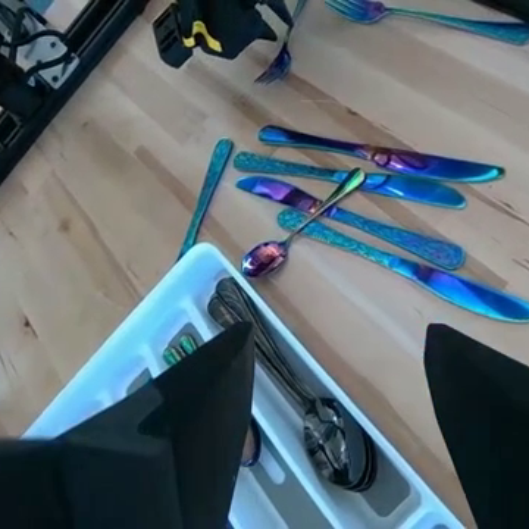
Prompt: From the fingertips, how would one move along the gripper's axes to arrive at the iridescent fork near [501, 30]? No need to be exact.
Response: right by 0.16 m, then up by 0.10 m, then forward by 0.35 m

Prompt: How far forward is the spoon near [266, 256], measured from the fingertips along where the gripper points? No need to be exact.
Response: approx. 0.30 m

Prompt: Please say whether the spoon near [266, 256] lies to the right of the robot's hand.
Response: no

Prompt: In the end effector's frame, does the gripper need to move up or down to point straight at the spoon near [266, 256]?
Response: down

